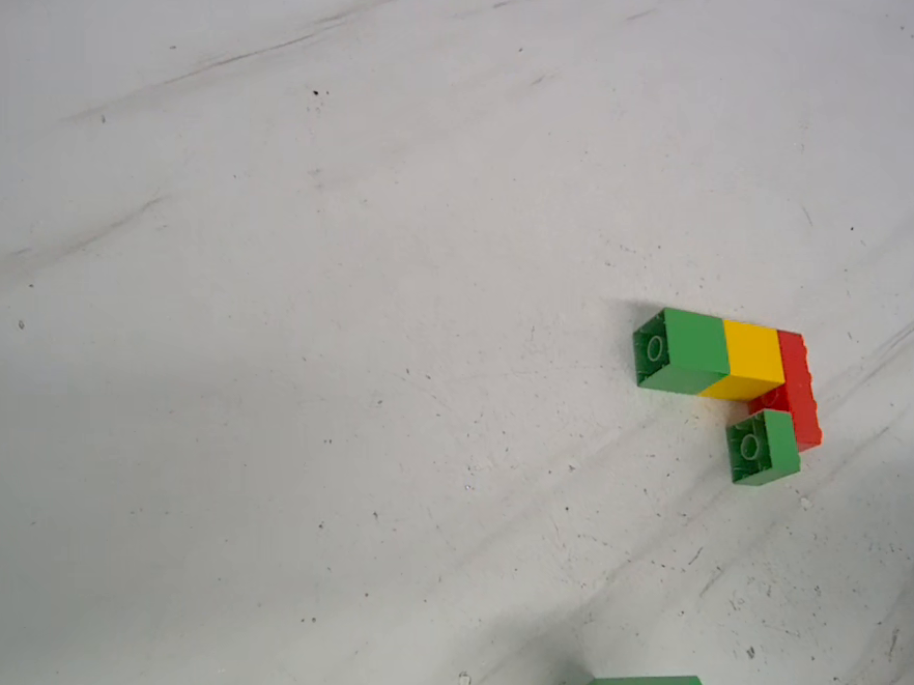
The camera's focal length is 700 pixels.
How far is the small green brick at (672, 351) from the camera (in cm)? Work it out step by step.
True span ≈ 4.8 cm
Edges: (634, 351), (727, 351)
Apparent span = 727 - 634 = 93 px
Depth = focal length × true span / apparent span = 700 × 4.8 / 93 = 36.1 cm
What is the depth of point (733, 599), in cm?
36.9
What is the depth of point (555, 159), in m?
0.406
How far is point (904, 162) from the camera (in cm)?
55.1
